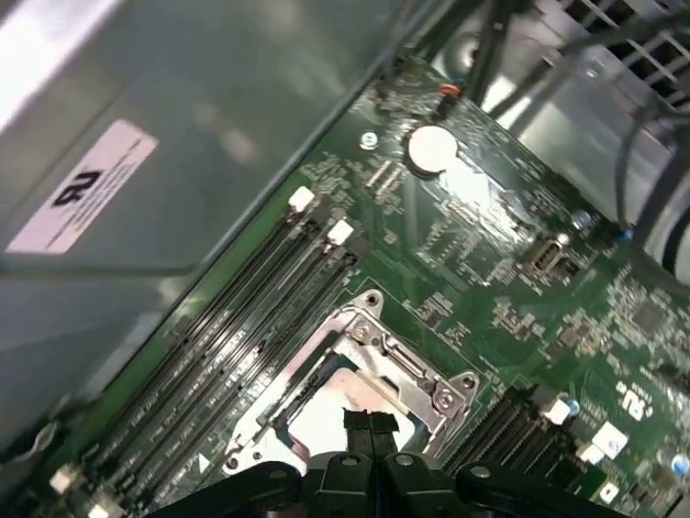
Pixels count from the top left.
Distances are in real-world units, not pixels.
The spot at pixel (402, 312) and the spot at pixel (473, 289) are 3.3cm apart.
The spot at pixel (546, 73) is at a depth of 21.3cm.
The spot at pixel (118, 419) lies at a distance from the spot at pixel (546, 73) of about 25.8cm.
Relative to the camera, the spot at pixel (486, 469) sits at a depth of 10.5cm.
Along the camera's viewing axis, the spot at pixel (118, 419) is 18.9cm out.
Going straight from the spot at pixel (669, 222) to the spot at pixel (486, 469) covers 17.6cm.
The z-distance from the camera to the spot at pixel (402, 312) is 19.5cm.
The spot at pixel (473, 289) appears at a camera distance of 19.6cm.
